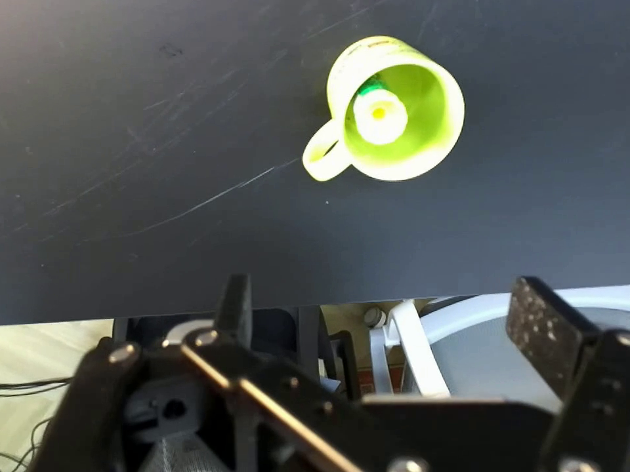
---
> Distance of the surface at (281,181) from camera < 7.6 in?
no
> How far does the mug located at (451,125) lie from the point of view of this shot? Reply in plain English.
Along the camera's viewing axis, the mug located at (451,125) is 13.5 in out.
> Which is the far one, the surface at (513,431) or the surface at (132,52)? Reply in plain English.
Of the two, the surface at (513,431) and the surface at (132,52), the farther is the surface at (132,52).
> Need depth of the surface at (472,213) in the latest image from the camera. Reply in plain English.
From the lens, the surface at (472,213) in the latest image is about 19.3 in away.
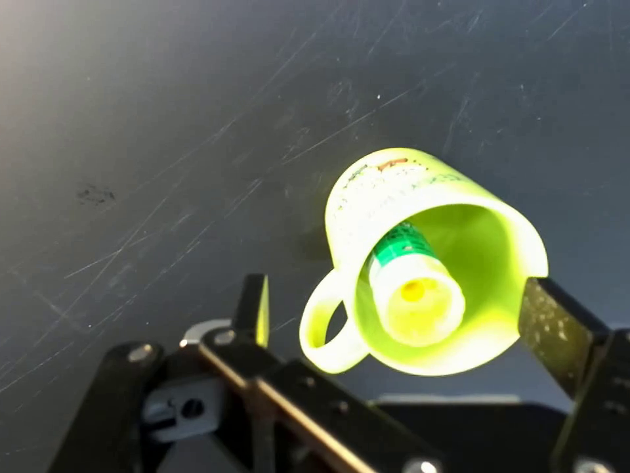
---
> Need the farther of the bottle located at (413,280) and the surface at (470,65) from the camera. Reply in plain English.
Given the bottle located at (413,280) and the surface at (470,65), the farther one from the lens is the surface at (470,65).
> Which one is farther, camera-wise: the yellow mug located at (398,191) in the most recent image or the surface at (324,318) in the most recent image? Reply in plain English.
Given the yellow mug located at (398,191) in the most recent image and the surface at (324,318) in the most recent image, the farther one from the lens is the surface at (324,318) in the most recent image.
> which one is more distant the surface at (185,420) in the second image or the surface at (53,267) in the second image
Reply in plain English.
In terms of distance to the camera, between the surface at (185,420) in the second image and the surface at (53,267) in the second image the larger belongs to the surface at (53,267) in the second image.
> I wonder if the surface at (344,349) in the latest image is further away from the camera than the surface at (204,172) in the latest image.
no
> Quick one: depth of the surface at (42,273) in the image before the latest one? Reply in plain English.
The distance between the lens and the surface at (42,273) in the image before the latest one is 19.3 in.
